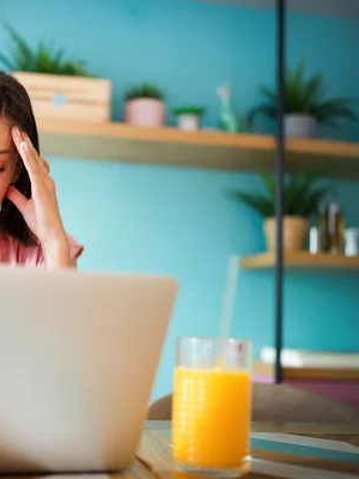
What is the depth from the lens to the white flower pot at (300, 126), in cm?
232.0
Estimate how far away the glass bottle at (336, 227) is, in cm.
235.0
